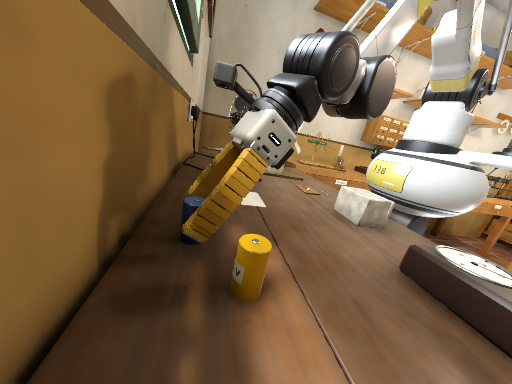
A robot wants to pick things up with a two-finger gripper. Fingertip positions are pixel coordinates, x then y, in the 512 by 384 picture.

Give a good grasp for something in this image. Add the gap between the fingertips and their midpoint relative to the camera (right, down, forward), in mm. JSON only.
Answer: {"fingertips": [[224, 260], [276, 273]], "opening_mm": 54, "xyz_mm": [-6, 76, 193]}

